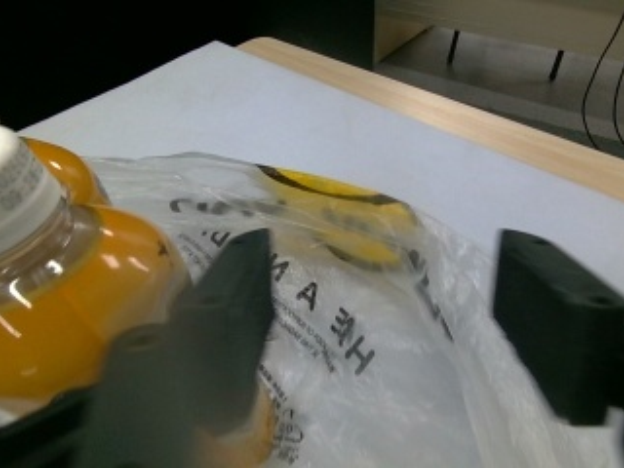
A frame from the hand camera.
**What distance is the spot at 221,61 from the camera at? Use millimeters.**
The camera is 510 millimeters from the spot at 221,61.

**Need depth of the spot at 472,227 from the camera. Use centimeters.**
The camera is 27 centimeters from the spot at 472,227.

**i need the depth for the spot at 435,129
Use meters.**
Close to 0.34 meters.

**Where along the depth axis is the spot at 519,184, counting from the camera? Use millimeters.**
It's about 287 millimeters away.

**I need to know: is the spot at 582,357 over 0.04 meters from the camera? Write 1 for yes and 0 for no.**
1

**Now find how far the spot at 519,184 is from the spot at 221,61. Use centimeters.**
Roughly 38 centimeters.

